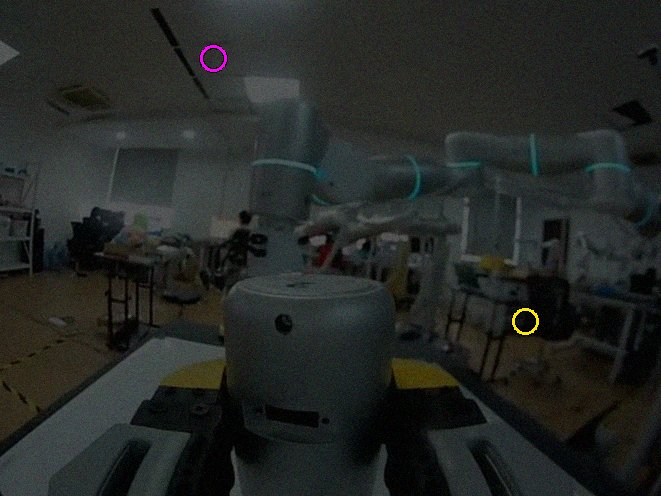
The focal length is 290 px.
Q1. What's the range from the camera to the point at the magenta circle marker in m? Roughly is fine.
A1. 2.2 metres.

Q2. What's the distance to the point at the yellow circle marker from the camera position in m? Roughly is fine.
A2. 2.2 metres.

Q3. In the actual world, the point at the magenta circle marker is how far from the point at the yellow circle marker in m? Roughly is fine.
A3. 3.8 metres.

